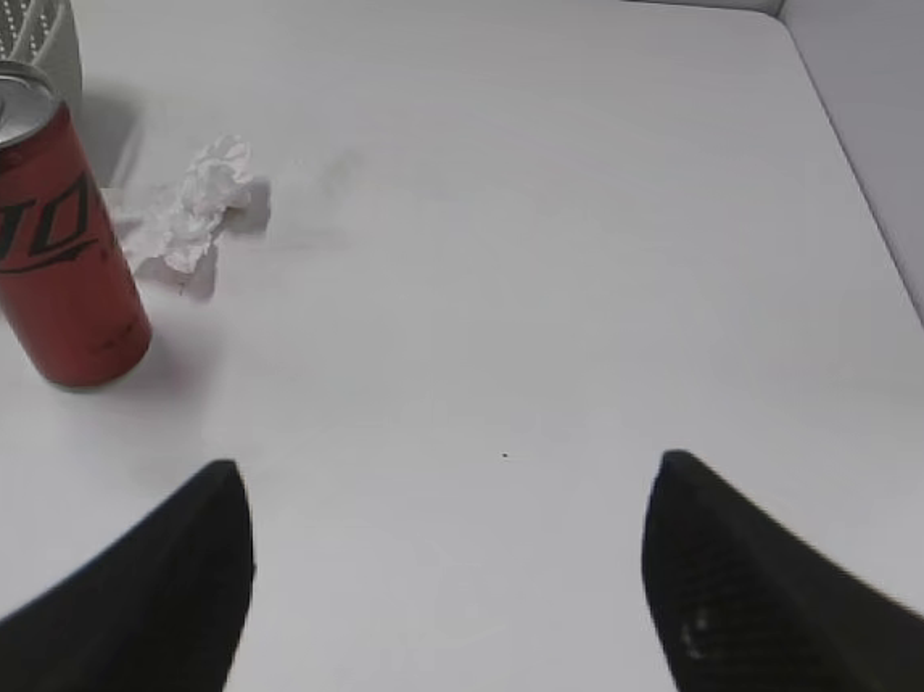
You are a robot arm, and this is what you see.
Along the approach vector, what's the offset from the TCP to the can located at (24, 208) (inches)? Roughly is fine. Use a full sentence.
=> The gripper's remaining advance to be level with the can located at (24, 208) is 8 inches.
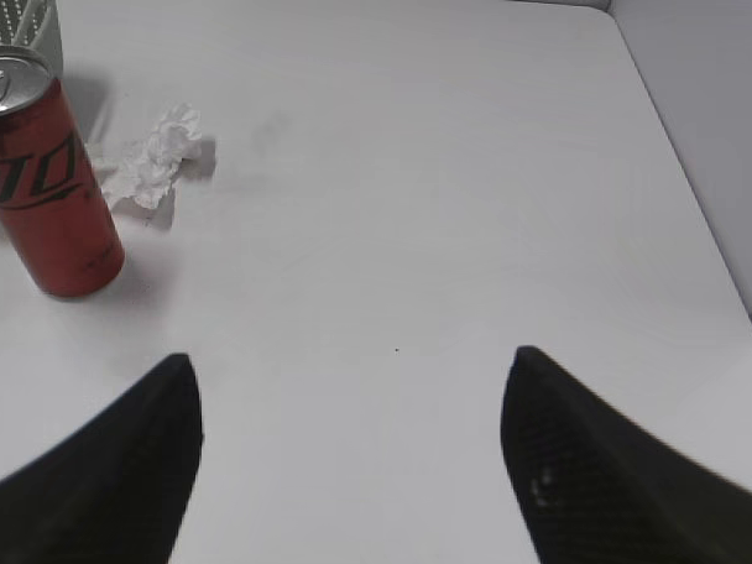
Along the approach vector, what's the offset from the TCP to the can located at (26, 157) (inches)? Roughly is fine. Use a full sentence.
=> The gripper's remaining advance to be level with the can located at (26, 157) is 8 inches.
